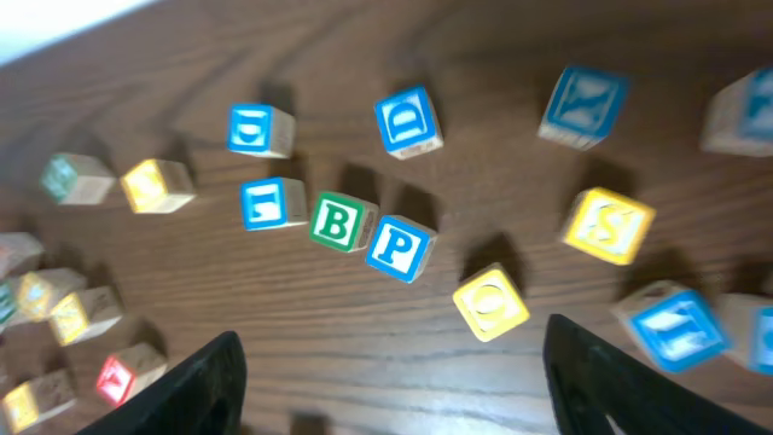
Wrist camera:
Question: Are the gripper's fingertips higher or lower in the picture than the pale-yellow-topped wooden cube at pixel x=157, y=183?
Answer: The gripper's fingertips are lower in the picture.

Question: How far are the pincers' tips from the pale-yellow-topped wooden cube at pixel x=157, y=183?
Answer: Close to 24.3cm.

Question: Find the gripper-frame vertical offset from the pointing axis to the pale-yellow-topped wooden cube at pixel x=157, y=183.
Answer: Shift 2.1cm down.

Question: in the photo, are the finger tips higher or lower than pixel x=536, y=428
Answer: In the photo, the finger tips appear higher than pixel x=536, y=428.

